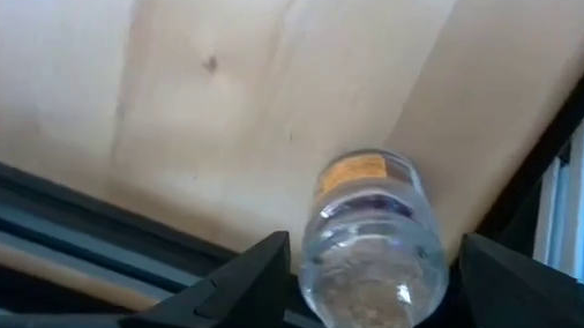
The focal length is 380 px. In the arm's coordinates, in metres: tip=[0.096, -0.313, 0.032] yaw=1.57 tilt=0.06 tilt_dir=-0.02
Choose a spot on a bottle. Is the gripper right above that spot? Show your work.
Bottle: pixel (366, 251)
Where the gripper would land: (366, 250)
Error right in the image ≈ -0.001 m
Error up in the image ≈ 0.005 m
Image right, in the arm's axes = (cos(yaw), sin(yaw)) = (cos(1.57), sin(1.57)) = (0.001, 1.000)
Image up, in the arm's axes = (-sin(yaw), cos(yaw)) = (-1.000, 0.001)
Move = error right × image right + error up × image up = -0.001 × (0.001, 1.000) + 0.005 × (-1.000, 0.001) = (-0.005, -0.001) m
New position = tip + move = (0.096, -0.313) + (-0.005, -0.001) = (0.091, -0.314) m
Length of the move = √((-0.005)² + (-0.001)²) = 0.005 m
Lined up (within 0.02 m)? 0.005 < 0.02, so yes
